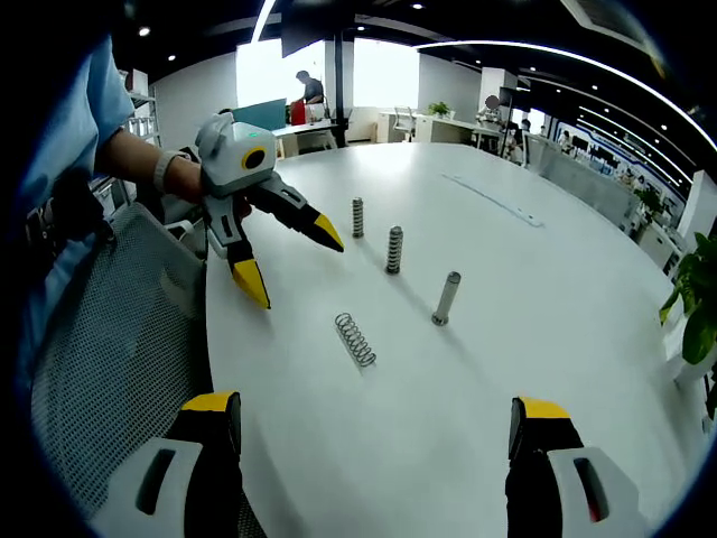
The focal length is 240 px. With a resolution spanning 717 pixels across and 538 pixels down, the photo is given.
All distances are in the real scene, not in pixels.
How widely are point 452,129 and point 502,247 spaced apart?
149.95 inches

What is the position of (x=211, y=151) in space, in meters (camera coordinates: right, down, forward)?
(-0.148, -0.125, 0.162)

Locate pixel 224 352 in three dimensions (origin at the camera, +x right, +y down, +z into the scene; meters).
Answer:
(-0.141, 0.066, 0.196)

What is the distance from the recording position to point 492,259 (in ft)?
1.000

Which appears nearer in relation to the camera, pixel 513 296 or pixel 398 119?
pixel 513 296

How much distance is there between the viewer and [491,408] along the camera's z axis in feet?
0.526

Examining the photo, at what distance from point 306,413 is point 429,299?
0.546 ft

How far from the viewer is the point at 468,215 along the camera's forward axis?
401mm

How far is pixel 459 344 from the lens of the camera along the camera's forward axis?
209 mm

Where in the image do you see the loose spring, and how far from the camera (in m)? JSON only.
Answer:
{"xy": [355, 337], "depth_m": 0.211}

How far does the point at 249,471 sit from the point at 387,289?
0.223 metres

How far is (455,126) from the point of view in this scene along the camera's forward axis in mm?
3001

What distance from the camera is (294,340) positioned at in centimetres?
21.2

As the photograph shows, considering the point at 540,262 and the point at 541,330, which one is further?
the point at 540,262

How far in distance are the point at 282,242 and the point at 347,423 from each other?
0.863 ft

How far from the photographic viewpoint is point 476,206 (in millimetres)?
433

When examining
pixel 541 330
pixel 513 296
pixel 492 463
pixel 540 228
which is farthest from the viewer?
pixel 540 228

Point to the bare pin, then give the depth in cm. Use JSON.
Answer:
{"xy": [447, 296], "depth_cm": 20.3}

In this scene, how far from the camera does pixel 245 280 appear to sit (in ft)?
0.629
